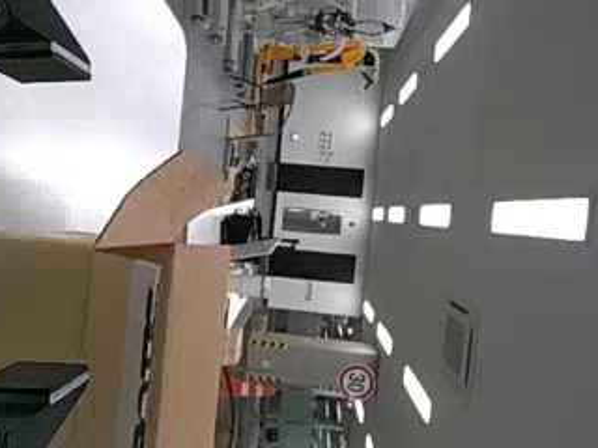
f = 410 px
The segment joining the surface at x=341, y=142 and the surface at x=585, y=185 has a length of 791cm.
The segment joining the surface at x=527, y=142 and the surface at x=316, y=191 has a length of 713cm.
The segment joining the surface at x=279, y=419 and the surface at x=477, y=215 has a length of 968cm.
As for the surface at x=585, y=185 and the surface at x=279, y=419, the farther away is the surface at x=279, y=419.
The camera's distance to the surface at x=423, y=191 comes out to 637cm.
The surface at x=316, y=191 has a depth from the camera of 1033cm.
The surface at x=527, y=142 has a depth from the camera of 335cm.
